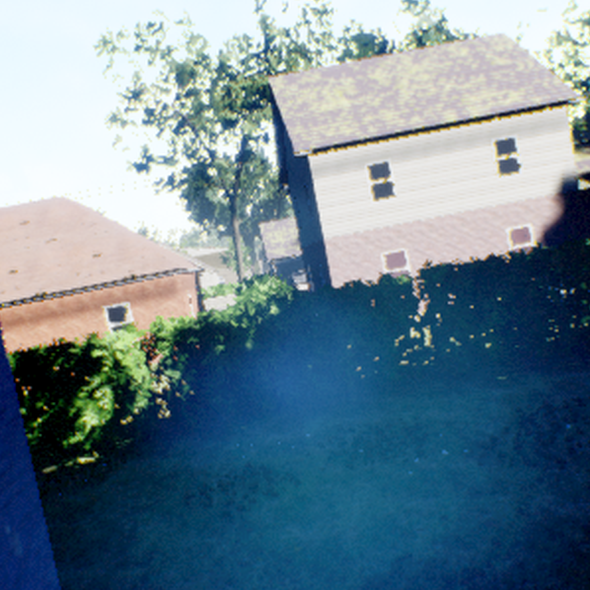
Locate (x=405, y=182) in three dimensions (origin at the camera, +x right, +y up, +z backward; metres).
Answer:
(4.26, 4.35, -24.97)

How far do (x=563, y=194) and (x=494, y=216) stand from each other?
2846mm

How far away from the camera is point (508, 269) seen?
13.0 meters

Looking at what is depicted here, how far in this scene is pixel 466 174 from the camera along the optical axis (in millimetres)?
25157

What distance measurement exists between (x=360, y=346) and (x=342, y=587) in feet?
22.9

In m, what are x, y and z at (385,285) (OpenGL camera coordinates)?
(1.74, 0.18, -12.35)

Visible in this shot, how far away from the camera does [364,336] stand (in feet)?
40.4

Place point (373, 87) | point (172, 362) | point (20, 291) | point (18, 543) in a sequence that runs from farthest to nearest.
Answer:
point (373, 87) > point (20, 291) > point (172, 362) > point (18, 543)

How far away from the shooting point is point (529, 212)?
2542 centimetres

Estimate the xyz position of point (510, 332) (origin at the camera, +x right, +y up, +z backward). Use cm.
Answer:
(407, -73, -1226)

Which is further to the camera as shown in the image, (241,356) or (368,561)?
(241,356)

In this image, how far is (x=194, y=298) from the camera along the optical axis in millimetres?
29145

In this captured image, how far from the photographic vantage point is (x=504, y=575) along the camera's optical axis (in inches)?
212

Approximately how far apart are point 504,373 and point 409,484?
5481 mm

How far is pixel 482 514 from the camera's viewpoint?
6.59m

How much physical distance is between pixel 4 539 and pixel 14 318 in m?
22.7

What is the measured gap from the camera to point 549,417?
9.34 meters

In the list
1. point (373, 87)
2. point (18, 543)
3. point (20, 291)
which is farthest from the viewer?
point (373, 87)

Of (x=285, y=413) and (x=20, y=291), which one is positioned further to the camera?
(x=20, y=291)

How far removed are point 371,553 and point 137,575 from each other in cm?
248

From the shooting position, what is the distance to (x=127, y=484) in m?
9.68

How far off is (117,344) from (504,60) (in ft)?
77.2

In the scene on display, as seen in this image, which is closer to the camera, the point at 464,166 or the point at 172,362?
the point at 172,362
